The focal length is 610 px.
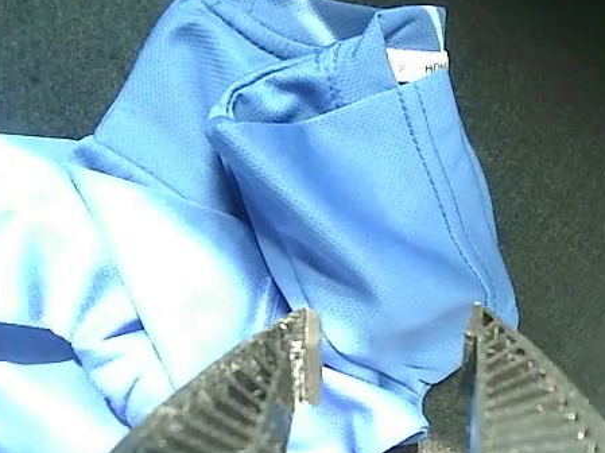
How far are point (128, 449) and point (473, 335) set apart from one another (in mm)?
67

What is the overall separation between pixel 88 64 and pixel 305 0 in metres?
0.09

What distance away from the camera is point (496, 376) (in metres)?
0.11

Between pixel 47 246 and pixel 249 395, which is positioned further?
pixel 47 246

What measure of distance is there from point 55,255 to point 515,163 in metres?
0.18

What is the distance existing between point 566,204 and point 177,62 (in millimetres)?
163

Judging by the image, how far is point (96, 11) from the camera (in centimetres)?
25.6

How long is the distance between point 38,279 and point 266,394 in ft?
0.48

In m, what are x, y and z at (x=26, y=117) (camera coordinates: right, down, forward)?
(-0.109, -0.043, 0.253)

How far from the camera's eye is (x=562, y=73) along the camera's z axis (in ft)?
0.82

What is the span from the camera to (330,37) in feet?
0.81

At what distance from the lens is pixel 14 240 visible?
0.23m

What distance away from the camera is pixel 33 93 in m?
0.25

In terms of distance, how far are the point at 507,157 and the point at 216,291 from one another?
0.13m

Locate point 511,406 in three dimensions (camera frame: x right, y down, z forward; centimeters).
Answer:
(3.4, 2.9, 9.9)

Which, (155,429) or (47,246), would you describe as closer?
(155,429)

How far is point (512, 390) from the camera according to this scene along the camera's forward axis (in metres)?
0.10

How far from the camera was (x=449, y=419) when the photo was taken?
0.24 m

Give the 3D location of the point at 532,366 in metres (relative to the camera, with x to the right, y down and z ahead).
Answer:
(0.042, 0.025, 0.109)

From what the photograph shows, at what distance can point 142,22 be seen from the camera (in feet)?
0.84

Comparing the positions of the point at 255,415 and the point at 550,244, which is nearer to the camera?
the point at 255,415
